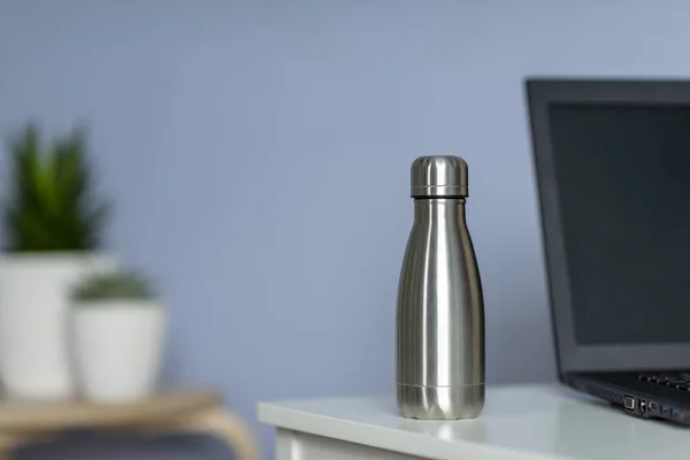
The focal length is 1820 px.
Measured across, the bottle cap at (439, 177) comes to 0.04 metres.
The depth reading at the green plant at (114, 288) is 2.25 metres.
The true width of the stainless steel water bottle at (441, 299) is 0.07 metres.
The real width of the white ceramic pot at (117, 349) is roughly 0.11 metres.
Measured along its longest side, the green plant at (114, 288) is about 0.09 metres.
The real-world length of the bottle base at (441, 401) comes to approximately 0.07 metres.
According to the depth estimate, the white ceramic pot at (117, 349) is 2.23 metres from the camera.
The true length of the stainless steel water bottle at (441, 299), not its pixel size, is 0.21 metres.
